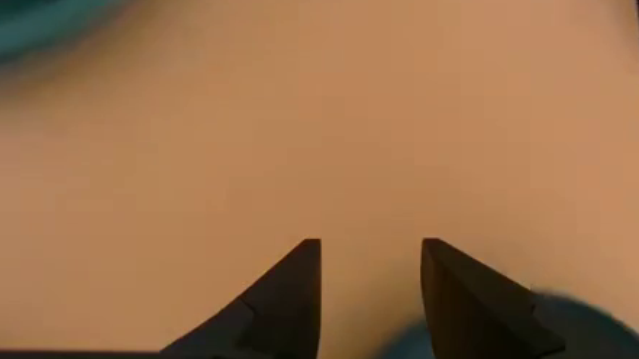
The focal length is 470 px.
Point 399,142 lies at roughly 254 millimeters from the camera.
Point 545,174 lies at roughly 265 millimeters from the camera.
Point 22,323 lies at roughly 210 millimeters from the camera.
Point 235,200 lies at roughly 235 millimeters from the camera.
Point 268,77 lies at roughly 248 millimeters from the camera.
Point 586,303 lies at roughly 253 millimeters from the camera.
